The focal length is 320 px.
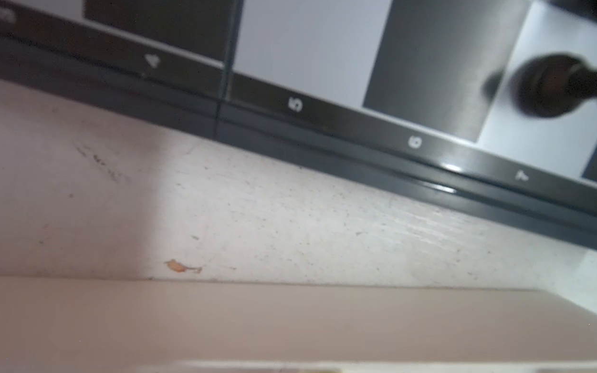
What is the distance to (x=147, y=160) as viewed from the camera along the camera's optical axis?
94mm

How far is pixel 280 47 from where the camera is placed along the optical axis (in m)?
0.067

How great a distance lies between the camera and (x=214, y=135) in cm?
7.0

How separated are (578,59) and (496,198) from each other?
29 mm

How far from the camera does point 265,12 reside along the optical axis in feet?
0.217

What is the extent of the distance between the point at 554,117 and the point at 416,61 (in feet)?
0.101

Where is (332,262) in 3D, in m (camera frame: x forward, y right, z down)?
(0.099, 0.011, 0.023)

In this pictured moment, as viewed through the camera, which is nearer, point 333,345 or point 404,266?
point 333,345

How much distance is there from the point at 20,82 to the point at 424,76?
81 mm

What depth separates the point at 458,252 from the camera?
0.097 metres

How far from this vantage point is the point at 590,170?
0.071 metres

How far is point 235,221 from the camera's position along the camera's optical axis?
9.7 centimetres

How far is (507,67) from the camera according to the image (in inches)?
2.62

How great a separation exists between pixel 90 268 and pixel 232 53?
7.8cm

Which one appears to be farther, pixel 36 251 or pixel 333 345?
pixel 36 251

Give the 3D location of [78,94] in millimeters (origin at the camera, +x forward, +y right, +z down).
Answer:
(70, -44, -17)

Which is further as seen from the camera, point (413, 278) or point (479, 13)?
point (413, 278)

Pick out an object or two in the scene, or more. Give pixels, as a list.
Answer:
- clear whitish tray (307, 325)
